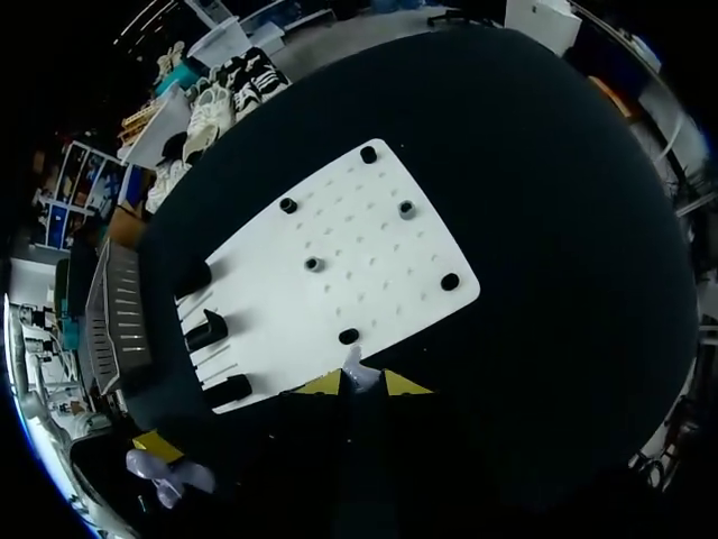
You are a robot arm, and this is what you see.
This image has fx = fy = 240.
closer: the surface at (222, 258) or the surface at (447, 179): surface at (447, 179)
which nearer the surface at (240, 108) or the surface at (431, 327): surface at (431, 327)
the surface at (359, 297) depth (cm): 17.4
depth of the surface at (369, 93) (cm): 19.9
depth reading for the surface at (296, 349) (cm): 18.4
point-to-point distance the surface at (431, 327)–the surface at (447, 179) (cm): 11.9
measured distance the surface at (296, 349) to the surface at (359, 297) (cm): 6.9
Euclidean the surface at (240, 108)–the surface at (369, 93) (cm): 62.1
